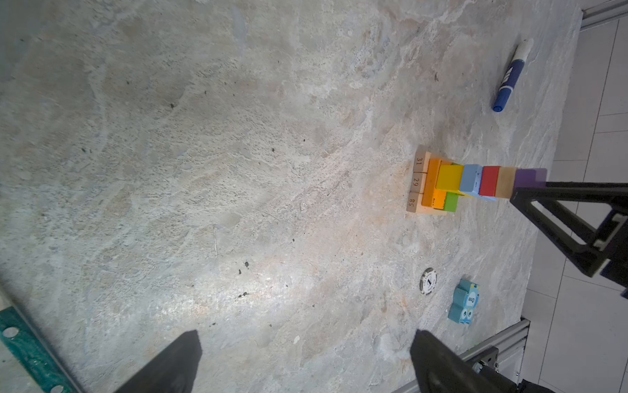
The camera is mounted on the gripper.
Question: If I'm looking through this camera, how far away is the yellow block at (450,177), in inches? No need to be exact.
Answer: around 11 inches

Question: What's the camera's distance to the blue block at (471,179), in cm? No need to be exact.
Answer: around 27 centimeters

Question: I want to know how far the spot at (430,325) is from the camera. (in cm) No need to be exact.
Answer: around 39 centimeters

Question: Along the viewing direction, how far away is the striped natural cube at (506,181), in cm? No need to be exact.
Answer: around 25 centimeters

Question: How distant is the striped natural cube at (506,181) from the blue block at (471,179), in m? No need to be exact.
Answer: around 0.03 meters

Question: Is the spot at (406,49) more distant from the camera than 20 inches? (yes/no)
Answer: no

